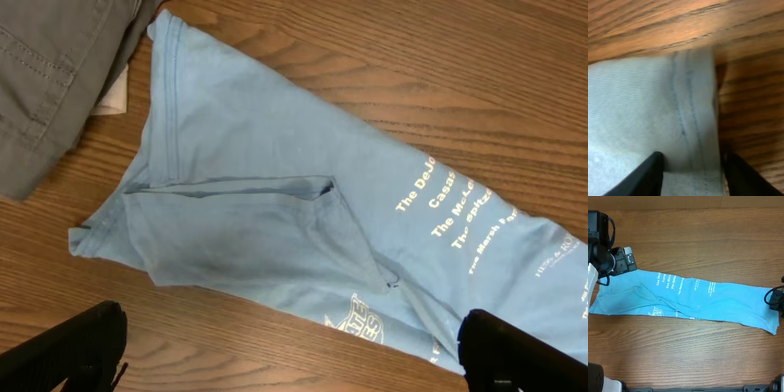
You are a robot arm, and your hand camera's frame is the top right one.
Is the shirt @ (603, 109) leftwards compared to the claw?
yes
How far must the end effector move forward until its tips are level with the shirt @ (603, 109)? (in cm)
The shirt @ (603, 109) is 0.6 cm ahead.
